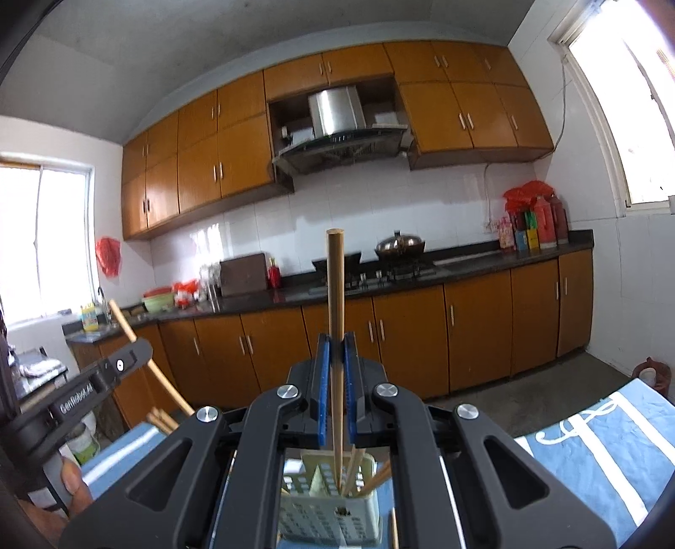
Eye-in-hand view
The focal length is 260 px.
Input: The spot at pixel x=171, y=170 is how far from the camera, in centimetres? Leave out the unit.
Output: 165.3
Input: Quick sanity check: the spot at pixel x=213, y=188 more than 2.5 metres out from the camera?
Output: Nope.
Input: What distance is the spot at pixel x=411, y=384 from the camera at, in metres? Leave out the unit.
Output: 1.359
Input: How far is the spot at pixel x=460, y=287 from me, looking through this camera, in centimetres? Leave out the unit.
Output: 126.4
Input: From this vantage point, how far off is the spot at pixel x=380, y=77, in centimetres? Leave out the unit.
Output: 139.2
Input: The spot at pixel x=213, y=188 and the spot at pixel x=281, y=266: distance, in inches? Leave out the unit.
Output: 31.0
